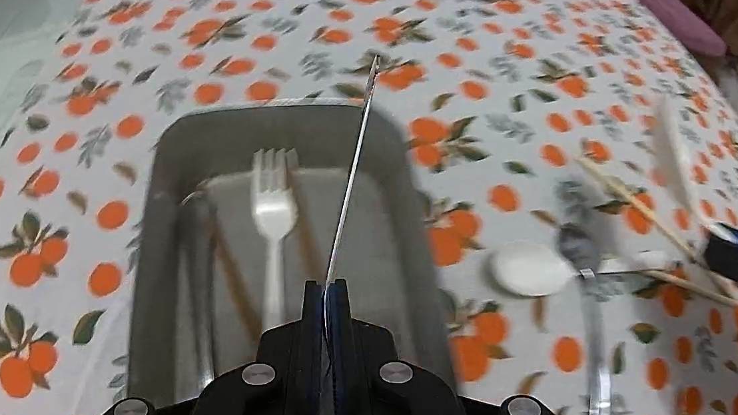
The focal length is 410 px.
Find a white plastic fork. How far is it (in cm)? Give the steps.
Location: (274, 218)
Edges: (268, 149), (283, 306)
Apparent span = √((283 - 268)² + (306 - 149)²) = 158 px
True span ≈ 8.5 cm
Depth = focal length × true span / apparent span = 410 × 8.5 / 158 = 22.1 cm
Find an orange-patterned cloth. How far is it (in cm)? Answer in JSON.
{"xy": [260, 18], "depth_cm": 35.3}
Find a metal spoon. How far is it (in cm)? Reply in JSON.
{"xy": [580, 258], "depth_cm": 22.1}
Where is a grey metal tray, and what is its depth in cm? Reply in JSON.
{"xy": [157, 218], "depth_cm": 18.0}
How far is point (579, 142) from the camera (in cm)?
28.0
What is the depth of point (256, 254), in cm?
21.3
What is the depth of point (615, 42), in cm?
39.1
